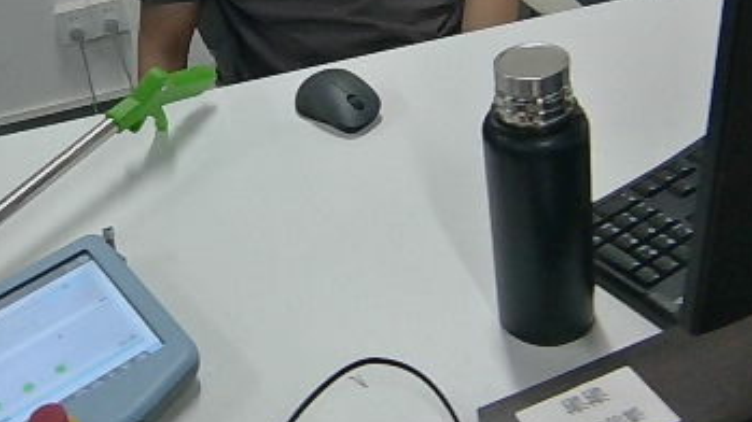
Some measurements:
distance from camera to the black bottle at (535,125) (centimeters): 65
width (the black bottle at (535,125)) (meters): 0.06
